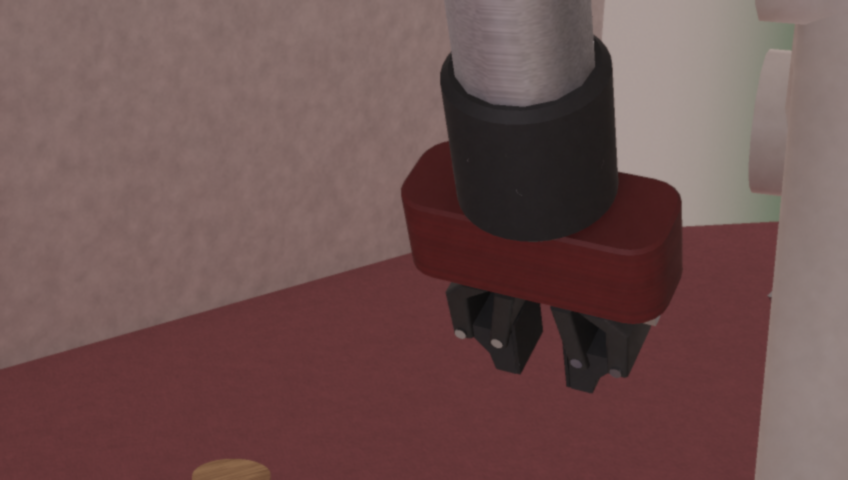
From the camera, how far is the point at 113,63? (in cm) 402 centimetres
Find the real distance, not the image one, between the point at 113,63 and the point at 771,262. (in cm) 251 centimetres
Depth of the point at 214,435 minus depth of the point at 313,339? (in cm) -69 centimetres
